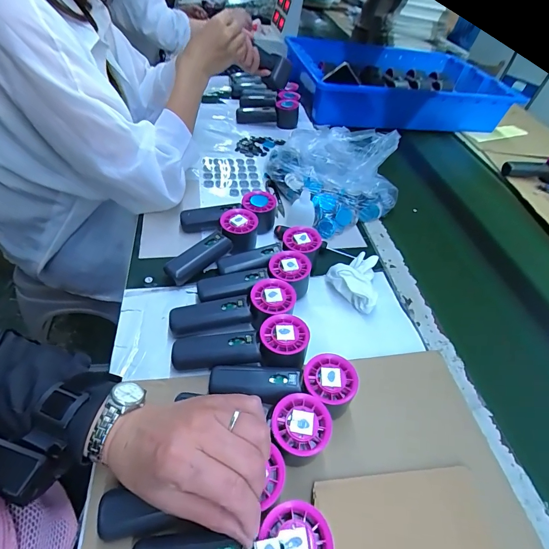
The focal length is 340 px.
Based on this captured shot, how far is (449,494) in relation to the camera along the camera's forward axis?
0.34m

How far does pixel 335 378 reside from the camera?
0.35 meters

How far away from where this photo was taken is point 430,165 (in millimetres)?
925

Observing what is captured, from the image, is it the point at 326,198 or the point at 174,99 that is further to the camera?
the point at 174,99

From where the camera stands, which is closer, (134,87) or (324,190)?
(324,190)

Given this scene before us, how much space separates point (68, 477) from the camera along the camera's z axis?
35.7 centimetres

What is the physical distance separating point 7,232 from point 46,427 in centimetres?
51.6

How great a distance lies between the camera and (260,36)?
126.0cm

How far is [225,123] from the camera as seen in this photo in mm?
865

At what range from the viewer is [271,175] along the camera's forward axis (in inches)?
27.14

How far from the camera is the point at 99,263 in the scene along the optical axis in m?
0.72

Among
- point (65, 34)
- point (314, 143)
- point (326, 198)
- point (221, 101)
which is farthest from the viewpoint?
point (221, 101)

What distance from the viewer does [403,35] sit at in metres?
1.37

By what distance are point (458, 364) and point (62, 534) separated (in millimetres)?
483

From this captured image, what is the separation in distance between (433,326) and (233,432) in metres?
0.36

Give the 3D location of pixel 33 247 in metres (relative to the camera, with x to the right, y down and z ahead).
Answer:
(-0.470, -0.054, 0.658)

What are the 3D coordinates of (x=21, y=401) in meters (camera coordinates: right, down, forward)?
(-0.211, 0.106, 0.280)

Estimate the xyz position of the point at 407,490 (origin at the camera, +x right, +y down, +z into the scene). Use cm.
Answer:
(13.2, 21.6, 33.6)

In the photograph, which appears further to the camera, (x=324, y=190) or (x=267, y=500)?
(x=324, y=190)

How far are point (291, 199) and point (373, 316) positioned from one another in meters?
0.28

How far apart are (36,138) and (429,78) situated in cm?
120.3

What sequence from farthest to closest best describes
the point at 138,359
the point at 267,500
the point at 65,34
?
the point at 65,34
the point at 138,359
the point at 267,500

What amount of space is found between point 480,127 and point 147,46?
39.91 inches
